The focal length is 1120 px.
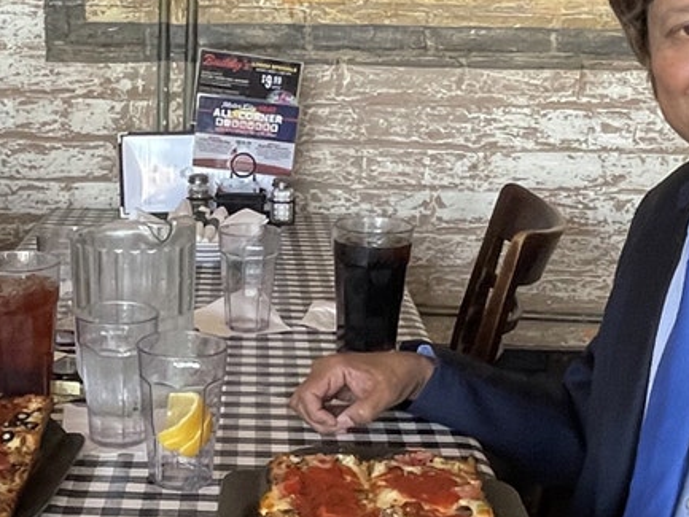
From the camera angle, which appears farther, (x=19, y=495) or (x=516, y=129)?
(x=516, y=129)

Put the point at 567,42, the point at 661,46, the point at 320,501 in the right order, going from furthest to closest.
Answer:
the point at 567,42 → the point at 661,46 → the point at 320,501

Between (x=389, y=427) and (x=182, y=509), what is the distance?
37 cm

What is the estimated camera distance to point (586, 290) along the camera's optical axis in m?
3.23

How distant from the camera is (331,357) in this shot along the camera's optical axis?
148cm

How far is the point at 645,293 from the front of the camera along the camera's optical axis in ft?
4.87

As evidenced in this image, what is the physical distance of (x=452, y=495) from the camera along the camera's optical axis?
1155mm

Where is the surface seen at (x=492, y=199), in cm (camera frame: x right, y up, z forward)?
(39, 16, 315)

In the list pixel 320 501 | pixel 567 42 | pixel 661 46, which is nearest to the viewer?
pixel 320 501

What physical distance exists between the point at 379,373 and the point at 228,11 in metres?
1.77

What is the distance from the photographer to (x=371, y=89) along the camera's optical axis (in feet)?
10.0

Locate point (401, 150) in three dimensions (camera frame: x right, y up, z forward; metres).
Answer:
(0.15, 0.29, 3.10)

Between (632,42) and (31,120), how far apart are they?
1952 millimetres

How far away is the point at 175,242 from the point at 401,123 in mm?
1397

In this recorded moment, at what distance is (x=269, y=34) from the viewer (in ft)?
9.86

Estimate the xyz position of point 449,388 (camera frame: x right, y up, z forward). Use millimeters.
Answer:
(133, -171, 1480)

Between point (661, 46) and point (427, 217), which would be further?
point (427, 217)

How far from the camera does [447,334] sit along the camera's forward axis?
10.9 ft

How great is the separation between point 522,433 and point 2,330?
27.5 inches

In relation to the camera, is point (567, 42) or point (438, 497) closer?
point (438, 497)

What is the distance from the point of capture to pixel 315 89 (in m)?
3.04

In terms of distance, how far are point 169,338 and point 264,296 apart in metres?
0.54

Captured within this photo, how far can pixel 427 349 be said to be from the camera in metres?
1.57
